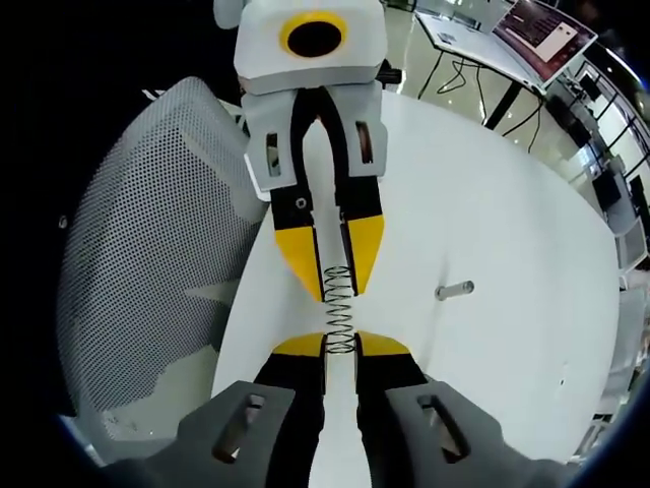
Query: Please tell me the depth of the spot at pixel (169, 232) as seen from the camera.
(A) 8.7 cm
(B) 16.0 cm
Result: B
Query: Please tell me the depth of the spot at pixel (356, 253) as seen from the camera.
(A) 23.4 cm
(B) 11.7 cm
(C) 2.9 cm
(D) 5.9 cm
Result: B
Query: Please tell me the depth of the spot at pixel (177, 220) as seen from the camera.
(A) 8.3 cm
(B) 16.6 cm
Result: B
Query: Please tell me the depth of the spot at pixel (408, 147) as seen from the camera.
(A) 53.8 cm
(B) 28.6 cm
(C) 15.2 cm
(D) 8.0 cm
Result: B
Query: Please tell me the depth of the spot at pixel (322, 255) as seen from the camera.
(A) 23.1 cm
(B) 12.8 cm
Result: A
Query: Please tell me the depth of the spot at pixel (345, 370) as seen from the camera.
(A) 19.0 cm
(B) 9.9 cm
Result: A
